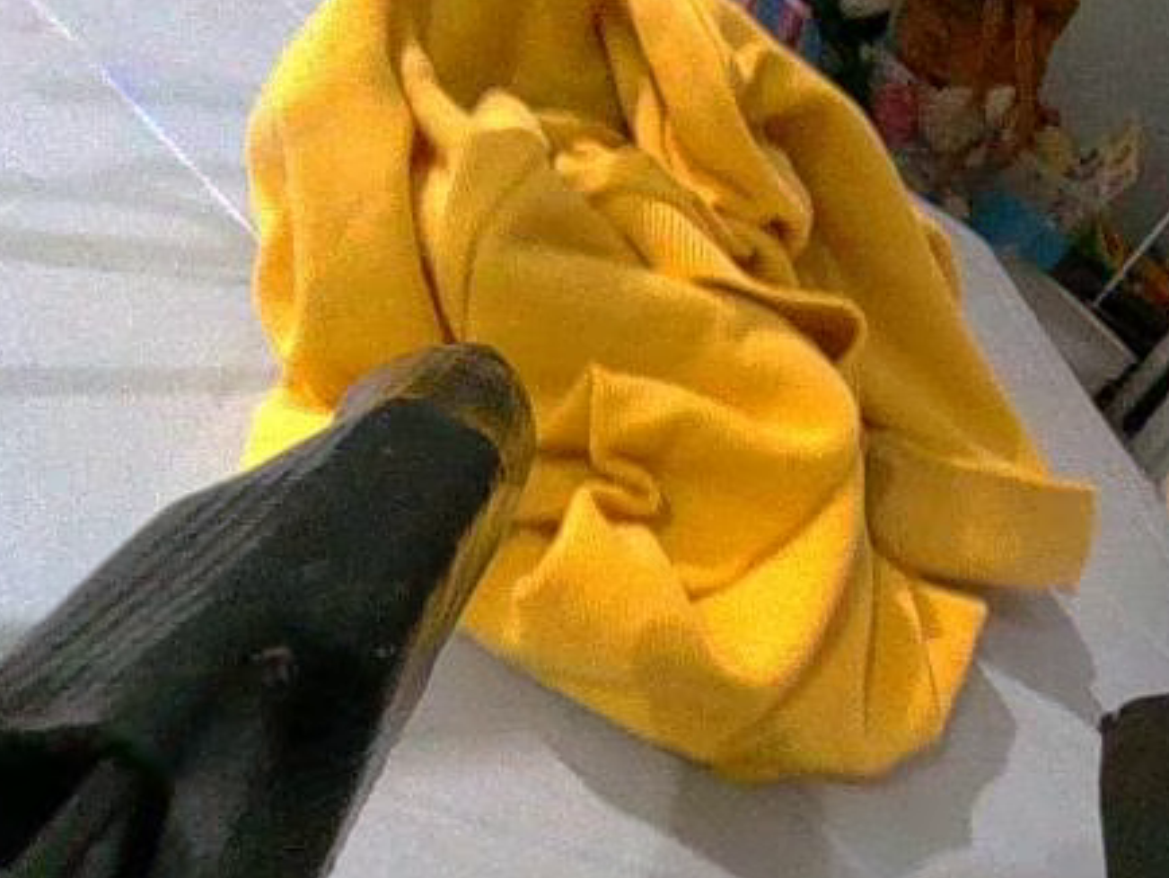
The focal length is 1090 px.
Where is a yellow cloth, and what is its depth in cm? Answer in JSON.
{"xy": [540, 149], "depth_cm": 18.4}
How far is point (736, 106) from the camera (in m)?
0.210
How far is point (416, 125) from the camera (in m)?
0.189
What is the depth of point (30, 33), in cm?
31.4
